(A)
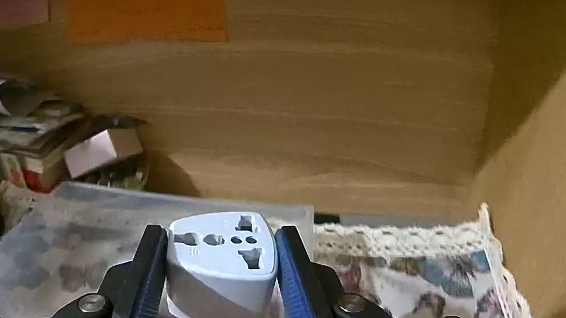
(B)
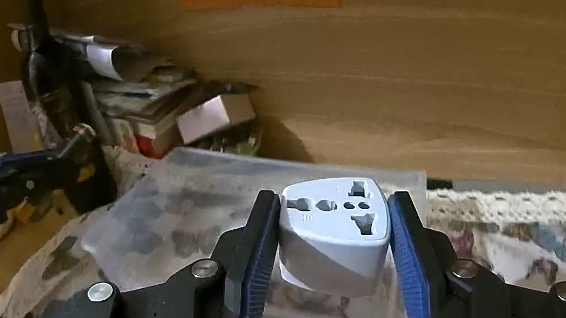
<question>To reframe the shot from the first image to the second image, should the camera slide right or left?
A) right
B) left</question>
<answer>B)</answer>
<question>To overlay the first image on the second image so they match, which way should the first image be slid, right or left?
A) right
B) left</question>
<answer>A)</answer>
